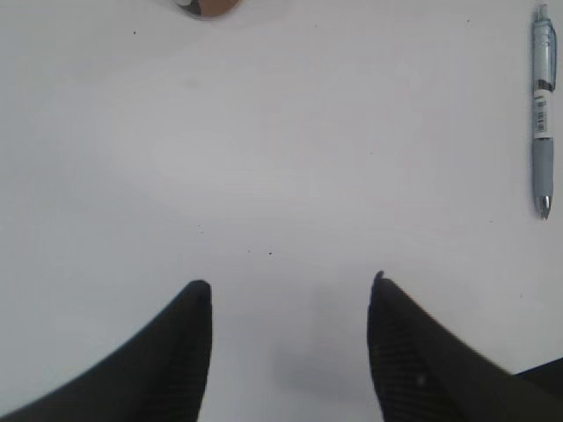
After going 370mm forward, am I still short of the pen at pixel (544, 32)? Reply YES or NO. NO
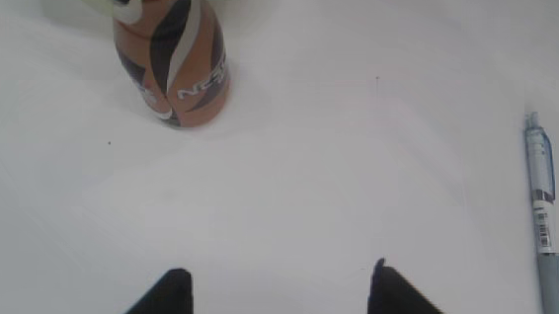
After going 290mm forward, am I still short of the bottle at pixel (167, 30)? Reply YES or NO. NO
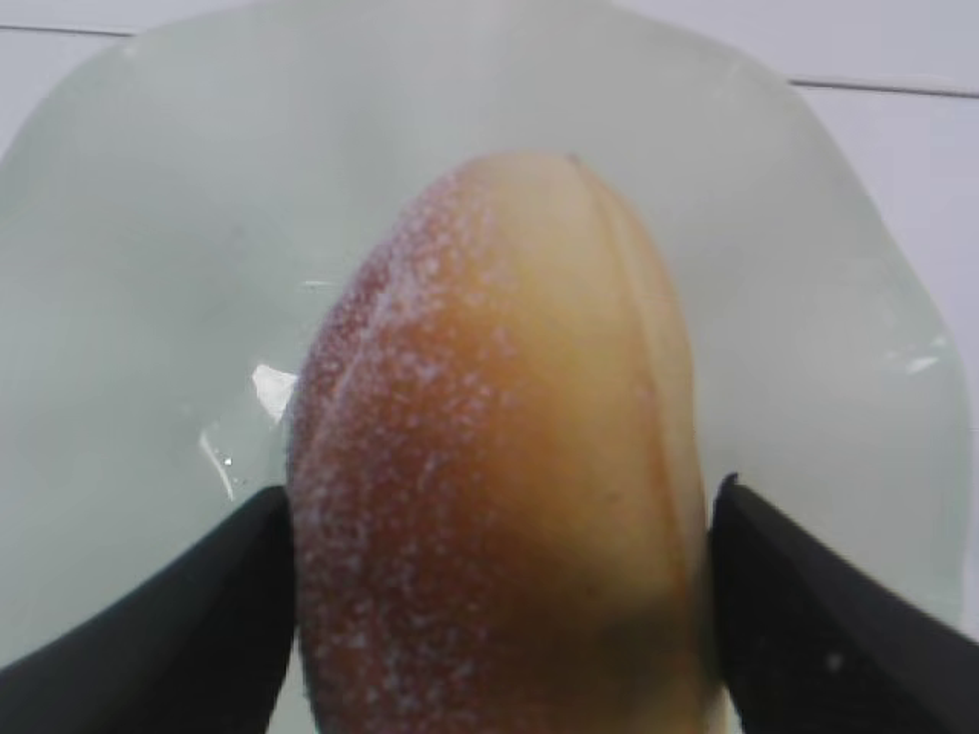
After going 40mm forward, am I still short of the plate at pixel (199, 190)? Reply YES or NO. YES
